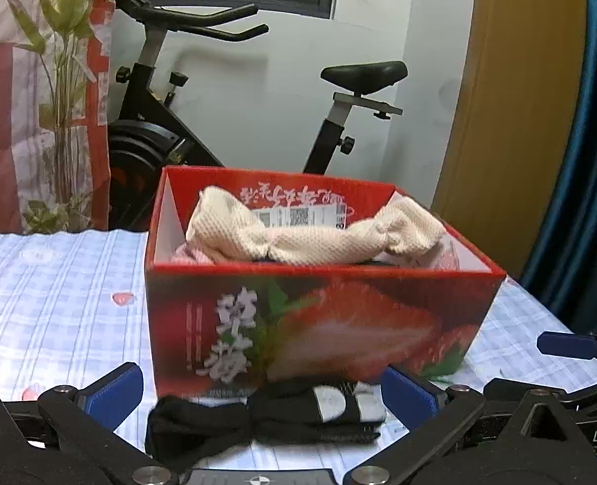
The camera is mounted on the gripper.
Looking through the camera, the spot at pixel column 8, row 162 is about 20.3 inches away.
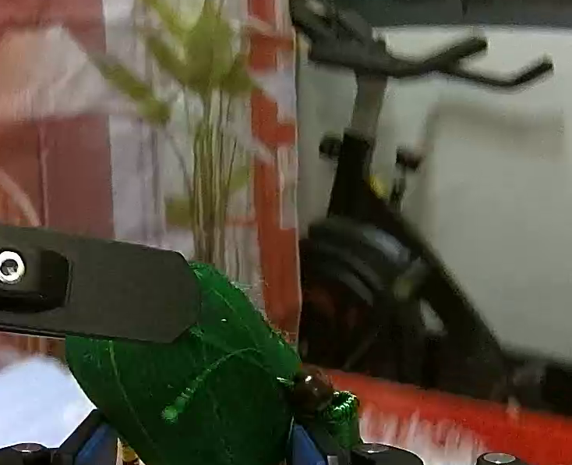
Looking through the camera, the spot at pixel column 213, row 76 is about 34.9 inches away.
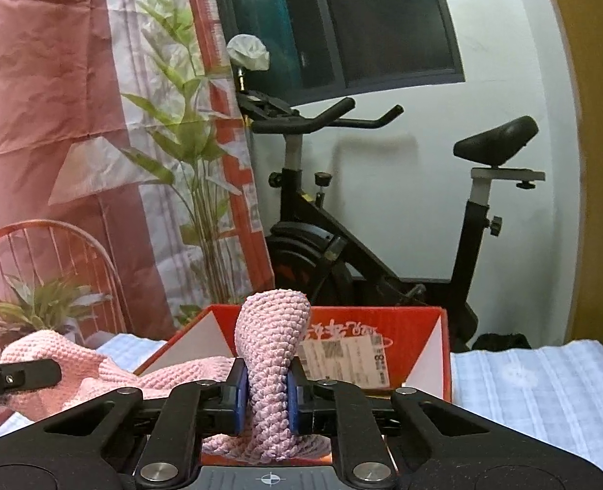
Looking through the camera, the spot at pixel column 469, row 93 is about 39.8 inches away.
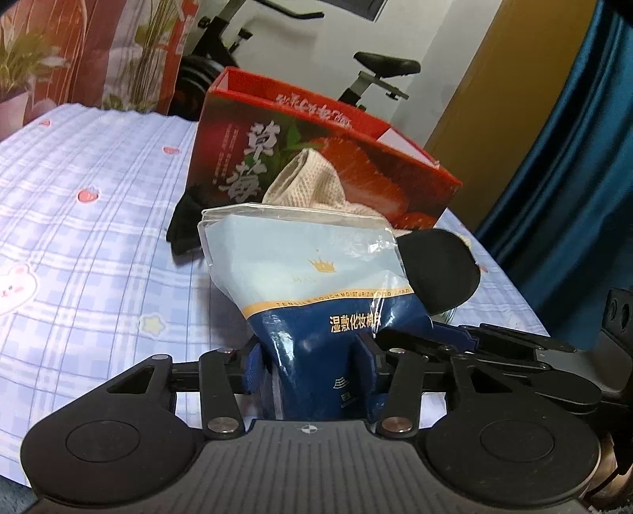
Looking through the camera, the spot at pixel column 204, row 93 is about 35.7 inches away.
